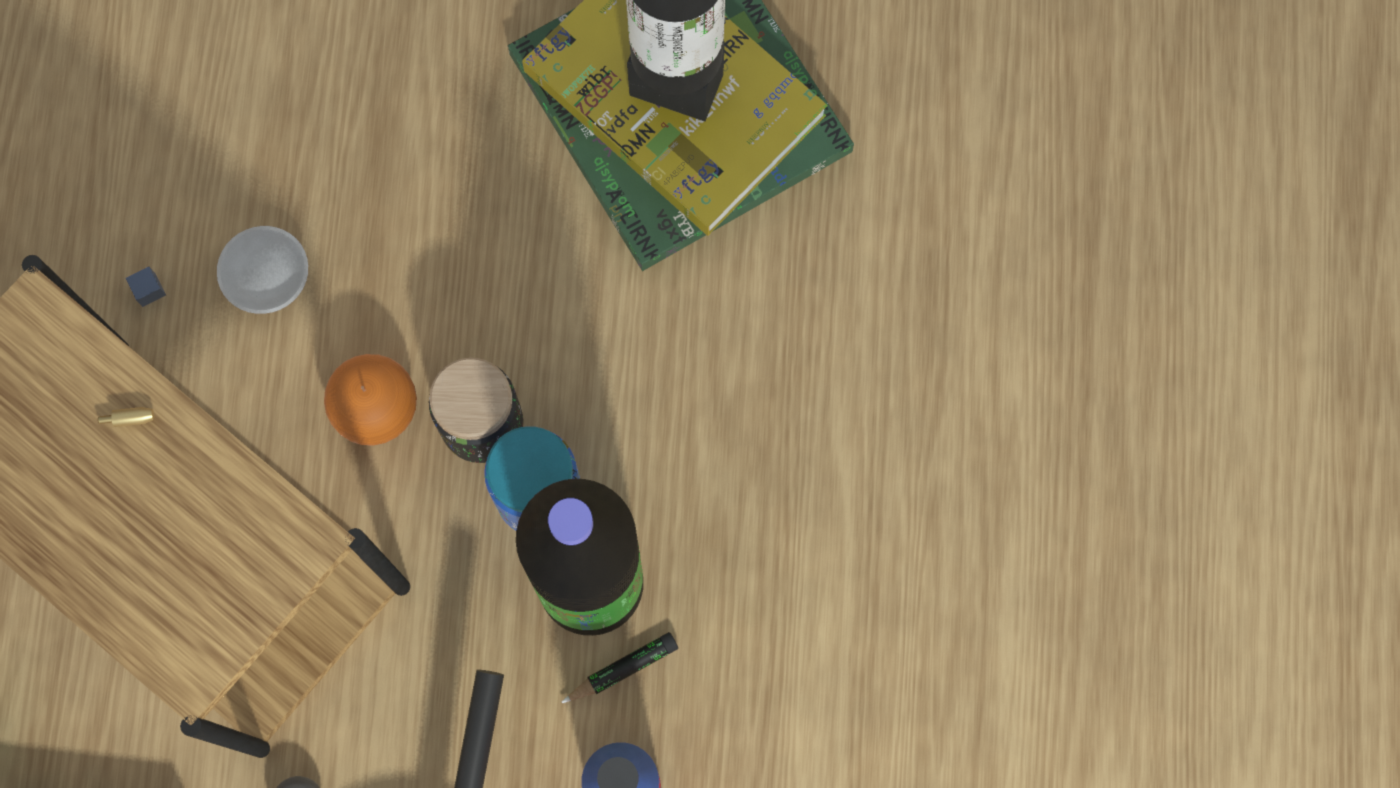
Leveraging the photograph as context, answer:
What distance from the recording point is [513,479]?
5.501ft

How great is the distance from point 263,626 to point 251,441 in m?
0.321

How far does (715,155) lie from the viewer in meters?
1.811

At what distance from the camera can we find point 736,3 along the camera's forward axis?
1869mm

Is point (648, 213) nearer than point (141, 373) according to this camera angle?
No

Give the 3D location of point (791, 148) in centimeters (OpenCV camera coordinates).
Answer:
(7.9, -21.1, 183.8)

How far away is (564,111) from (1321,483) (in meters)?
0.717

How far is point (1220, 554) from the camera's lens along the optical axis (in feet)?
5.851

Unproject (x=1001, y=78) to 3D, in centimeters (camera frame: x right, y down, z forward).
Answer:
(26.5, -27.7, 187.8)

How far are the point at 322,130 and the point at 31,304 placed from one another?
0.376 m

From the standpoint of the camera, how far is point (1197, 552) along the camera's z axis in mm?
1784

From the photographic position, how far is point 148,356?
5.966 ft

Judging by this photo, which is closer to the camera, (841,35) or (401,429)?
(401,429)

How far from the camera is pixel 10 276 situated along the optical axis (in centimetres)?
183.4

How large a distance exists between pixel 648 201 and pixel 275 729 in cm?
53.9

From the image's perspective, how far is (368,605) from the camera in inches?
69.05

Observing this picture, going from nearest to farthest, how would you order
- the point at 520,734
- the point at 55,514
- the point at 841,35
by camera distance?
the point at 55,514 < the point at 520,734 < the point at 841,35
